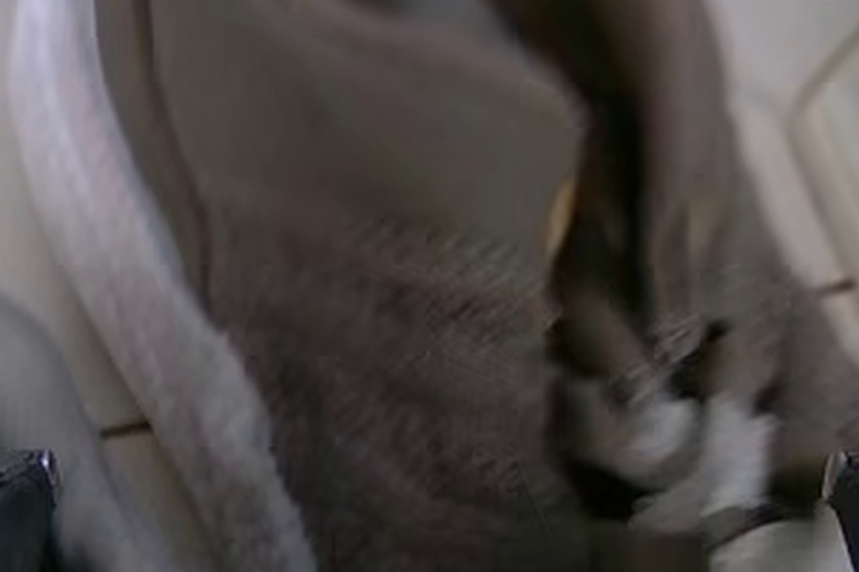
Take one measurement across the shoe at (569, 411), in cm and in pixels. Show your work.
Actual size ≈ 8.0 cm
Endpoints: (222, 561), (815, 305)
Size in the image = √((815 - 222)² + (561 - 305)²) = 646 px
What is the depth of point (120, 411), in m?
0.171
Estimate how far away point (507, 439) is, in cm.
12.5
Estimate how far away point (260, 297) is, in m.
0.140
